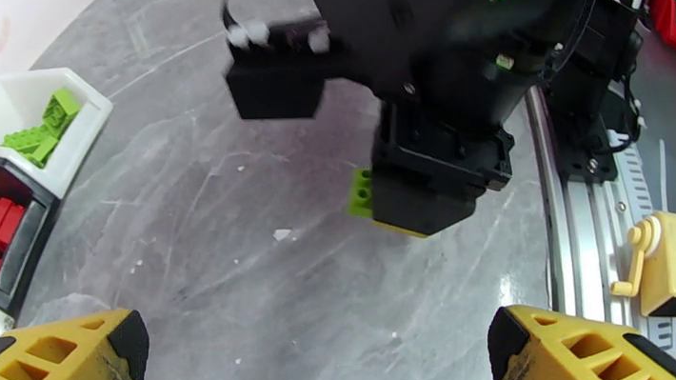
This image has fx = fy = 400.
left or right for the bright green lego seen at (63,110) left
The bright green lego seen at (63,110) — depth? 34.2 centimetres
